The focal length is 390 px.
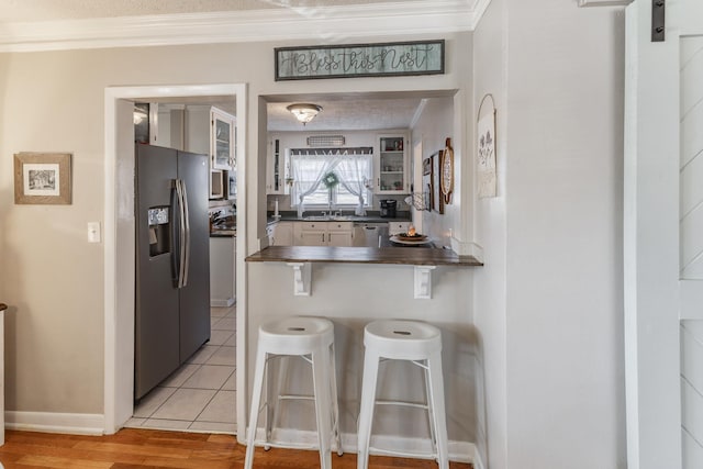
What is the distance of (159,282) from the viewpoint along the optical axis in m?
2.72

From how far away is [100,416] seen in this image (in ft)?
7.47

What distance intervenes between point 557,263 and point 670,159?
495mm

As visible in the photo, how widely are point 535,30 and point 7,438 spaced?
11.0 feet

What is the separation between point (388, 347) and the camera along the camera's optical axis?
5.67 feet

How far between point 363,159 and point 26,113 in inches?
184

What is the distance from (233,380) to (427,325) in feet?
5.73

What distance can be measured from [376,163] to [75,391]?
16.3 feet

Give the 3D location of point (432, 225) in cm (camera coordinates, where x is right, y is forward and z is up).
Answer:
(83, 402, 9)

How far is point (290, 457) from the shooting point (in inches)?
82.5

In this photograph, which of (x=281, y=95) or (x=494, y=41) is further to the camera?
(x=281, y=95)

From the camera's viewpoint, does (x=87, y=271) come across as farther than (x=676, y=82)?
Yes

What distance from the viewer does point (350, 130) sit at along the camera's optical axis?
6.33 metres

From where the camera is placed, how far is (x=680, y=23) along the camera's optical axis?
4.31ft

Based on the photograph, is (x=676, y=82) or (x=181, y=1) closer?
(x=676, y=82)

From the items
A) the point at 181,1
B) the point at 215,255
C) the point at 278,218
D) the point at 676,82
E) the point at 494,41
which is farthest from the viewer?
the point at 278,218

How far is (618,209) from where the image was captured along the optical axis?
1462mm

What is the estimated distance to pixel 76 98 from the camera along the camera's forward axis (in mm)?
2230

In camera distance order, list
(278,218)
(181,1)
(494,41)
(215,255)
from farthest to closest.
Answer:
(278,218) > (215,255) > (181,1) > (494,41)

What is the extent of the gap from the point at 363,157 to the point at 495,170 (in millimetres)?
4903

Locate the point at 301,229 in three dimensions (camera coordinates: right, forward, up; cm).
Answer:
(-77, 602, 8)

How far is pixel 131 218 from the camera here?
2363 millimetres

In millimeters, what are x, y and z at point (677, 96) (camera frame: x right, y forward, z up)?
(1092, 1313, 464)
